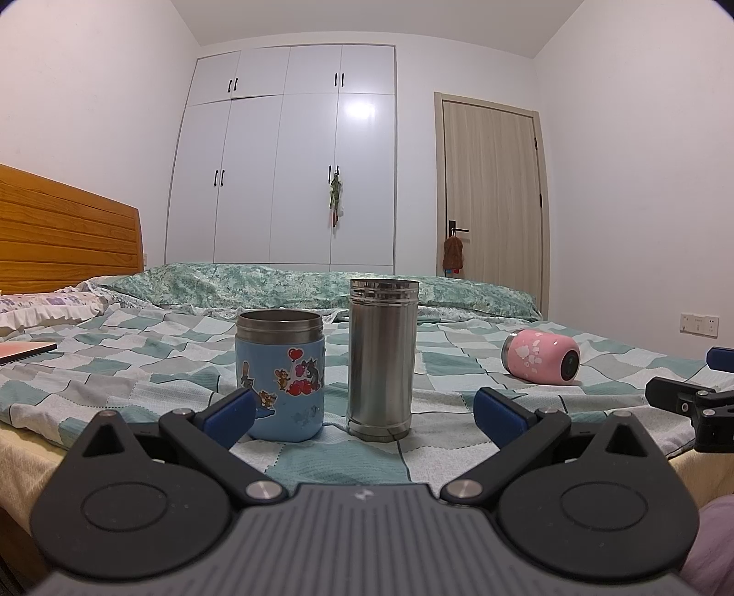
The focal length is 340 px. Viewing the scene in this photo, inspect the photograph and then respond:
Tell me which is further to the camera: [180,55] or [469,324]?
[180,55]

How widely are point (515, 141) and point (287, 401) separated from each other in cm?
277.2

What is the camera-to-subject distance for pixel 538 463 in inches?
2.84

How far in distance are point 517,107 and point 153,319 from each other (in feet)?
9.52

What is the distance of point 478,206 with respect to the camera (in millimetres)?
2345

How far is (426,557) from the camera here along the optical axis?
1.79 inches

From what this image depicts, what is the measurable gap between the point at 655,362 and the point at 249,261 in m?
2.33

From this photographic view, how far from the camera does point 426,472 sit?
0.764ft

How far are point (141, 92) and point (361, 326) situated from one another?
242.9cm

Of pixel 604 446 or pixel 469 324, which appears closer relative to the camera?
pixel 604 446

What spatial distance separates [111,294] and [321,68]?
2.27 meters

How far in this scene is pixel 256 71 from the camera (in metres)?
2.20

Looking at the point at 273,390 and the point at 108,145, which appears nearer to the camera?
the point at 273,390

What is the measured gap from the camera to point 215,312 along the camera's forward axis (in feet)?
3.32

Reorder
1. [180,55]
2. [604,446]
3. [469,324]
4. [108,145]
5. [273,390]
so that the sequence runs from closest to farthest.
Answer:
1. [604,446]
2. [273,390]
3. [469,324]
4. [108,145]
5. [180,55]

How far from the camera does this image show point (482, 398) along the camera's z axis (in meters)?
0.13

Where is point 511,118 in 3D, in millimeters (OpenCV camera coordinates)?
(1165, -1523, 2313)

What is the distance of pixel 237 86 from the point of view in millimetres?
2201

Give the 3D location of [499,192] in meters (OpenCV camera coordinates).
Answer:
(0.986, -0.848, 2.346)

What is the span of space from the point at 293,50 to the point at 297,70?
0.794 feet

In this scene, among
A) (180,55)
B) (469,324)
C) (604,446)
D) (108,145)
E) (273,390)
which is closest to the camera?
(604,446)

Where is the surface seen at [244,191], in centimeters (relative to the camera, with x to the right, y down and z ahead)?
(-89.3, -81.9, 226.9)

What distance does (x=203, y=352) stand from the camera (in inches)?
24.01
